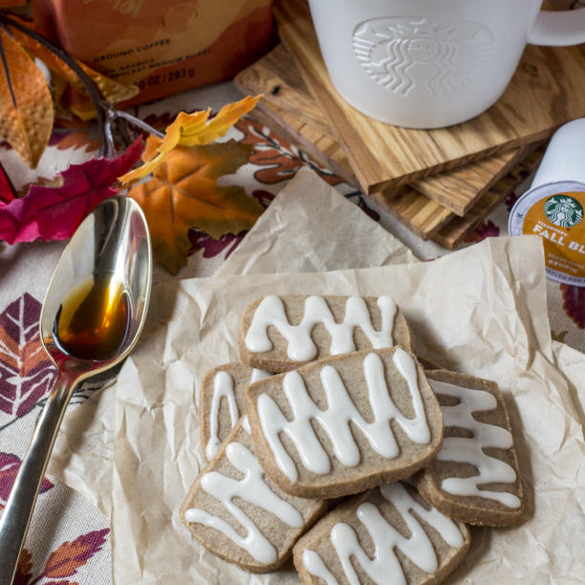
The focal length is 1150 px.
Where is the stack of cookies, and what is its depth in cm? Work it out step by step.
Position in the image: (349, 457)
Edge pixels: (231, 363), (466, 552)
Apparent size = √((466 − 231)² + (552 − 363)²) = 302 px
Real size ≈ 9.6 cm
Distance from the camera = focal length × real size ÷ apparent size = 1150 × 9.6 ÷ 302 = 36.6 cm
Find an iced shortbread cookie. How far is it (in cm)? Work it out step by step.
Position in the image: (344, 422)
Edge pixels: (253, 439), (438, 407)
Apparent size = √((438 − 253)² + (439 − 407)²) = 188 px
Real size ≈ 5.9 cm
Distance from the camera = focal length × real size ÷ apparent size = 1150 × 5.9 ÷ 188 = 36.1 cm
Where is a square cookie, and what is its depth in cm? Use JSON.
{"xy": [378, 555], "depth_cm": 35.8}
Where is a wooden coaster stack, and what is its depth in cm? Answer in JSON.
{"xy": [420, 157], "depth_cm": 43.6}
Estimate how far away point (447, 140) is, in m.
0.442
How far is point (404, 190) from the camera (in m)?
0.447
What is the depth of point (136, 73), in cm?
45.2
